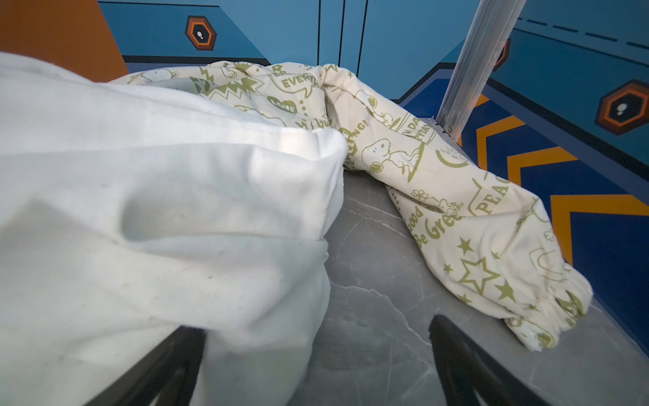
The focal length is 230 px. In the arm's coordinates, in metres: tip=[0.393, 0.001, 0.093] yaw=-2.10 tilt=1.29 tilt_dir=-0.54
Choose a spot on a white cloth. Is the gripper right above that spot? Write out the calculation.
White cloth: at (140, 210)
Spot straight below the gripper: (311, 377)
Error right in the image ≈ -0.052 m
Error up in the image ≈ 0.011 m
Image right, in the arm's axes = (cos(yaw), sin(yaw)) = (cos(-2.10), sin(-2.10)) = (-0.505, -0.863)
Image up, in the arm's axes = (-sin(yaw), cos(yaw)) = (0.863, -0.505)
Move = error right * image right + error up * image up = -0.052 * (-0.505, -0.863) + 0.011 * (0.863, -0.505) = (0.036, 0.039) m
Goal = tip + move = (0.393, 0.001) + (0.036, 0.039) = (0.429, 0.040) m
Length of the move = sqrt(0.036^2 + 0.039^2) = 0.053 m
Lined up (within 0.02 m)? 0.053 >= 0.02, so no
